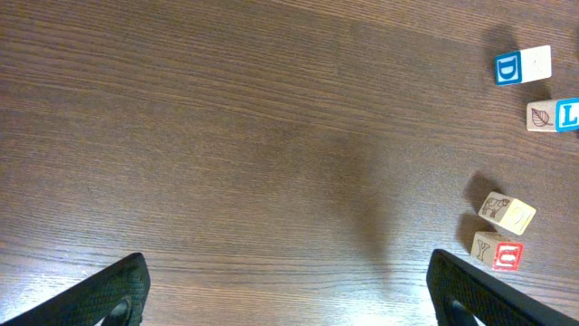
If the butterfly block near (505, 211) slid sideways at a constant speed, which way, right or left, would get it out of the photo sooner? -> right
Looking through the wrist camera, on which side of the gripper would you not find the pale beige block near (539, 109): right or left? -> left
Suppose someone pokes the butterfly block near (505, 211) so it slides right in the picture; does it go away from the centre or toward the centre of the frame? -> away from the centre
